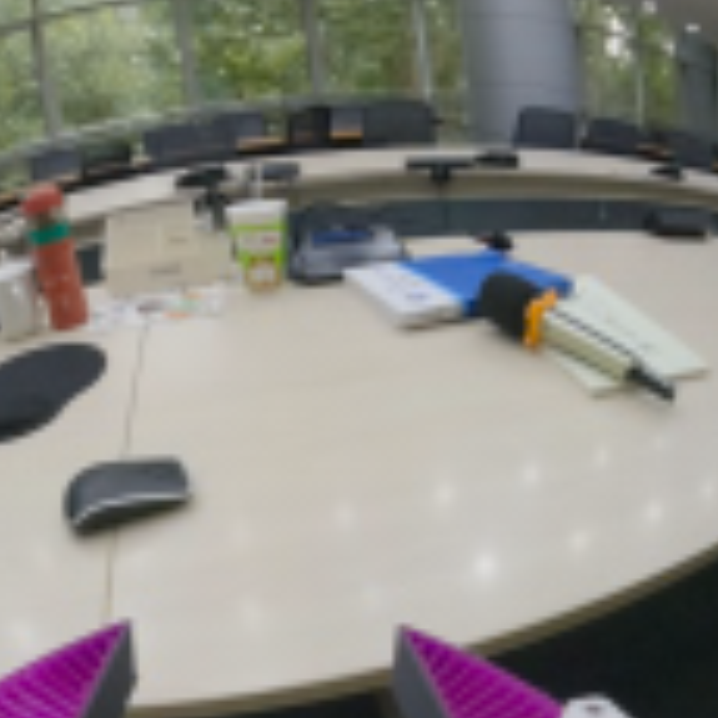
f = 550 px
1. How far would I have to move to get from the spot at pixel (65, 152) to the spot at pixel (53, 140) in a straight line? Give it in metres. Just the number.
0.98
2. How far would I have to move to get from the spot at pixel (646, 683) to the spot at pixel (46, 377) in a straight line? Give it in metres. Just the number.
1.35
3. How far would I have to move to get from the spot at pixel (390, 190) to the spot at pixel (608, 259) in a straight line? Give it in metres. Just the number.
1.16
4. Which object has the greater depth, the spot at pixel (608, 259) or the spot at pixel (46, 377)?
spot at pixel (608, 259)
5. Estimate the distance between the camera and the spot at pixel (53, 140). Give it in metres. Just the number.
4.54
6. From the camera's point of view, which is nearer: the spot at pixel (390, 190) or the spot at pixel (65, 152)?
spot at pixel (390, 190)
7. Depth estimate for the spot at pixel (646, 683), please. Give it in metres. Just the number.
0.97
